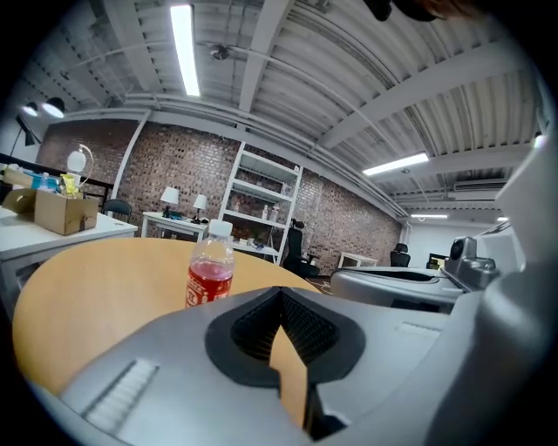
1. What's the distance to the bottle at pixel x=208, y=266 from the camera position? (in feet)
0.5 feet.
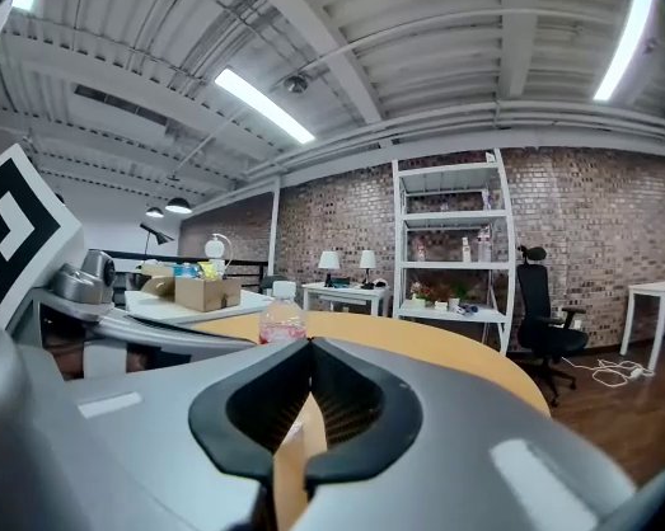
2. What's the distance to pixel x=234, y=179 from the camera position? (in feet)
13.6 feet.
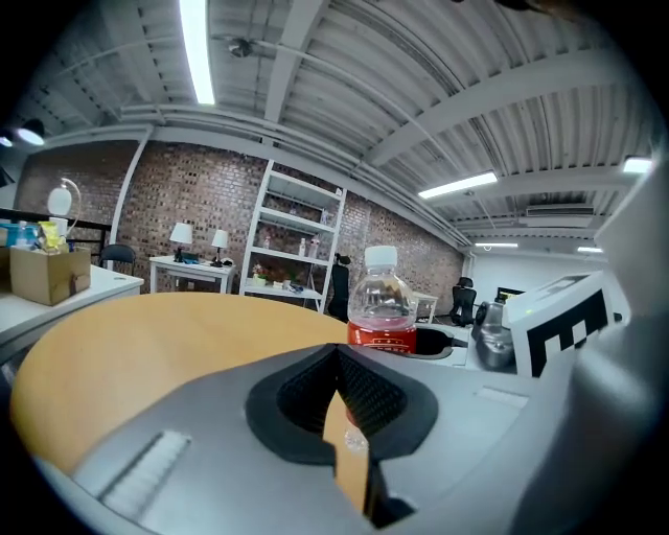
3. What's the distance to pixel x=276, y=178 from the camera position? (in feet)
5.2 feet.
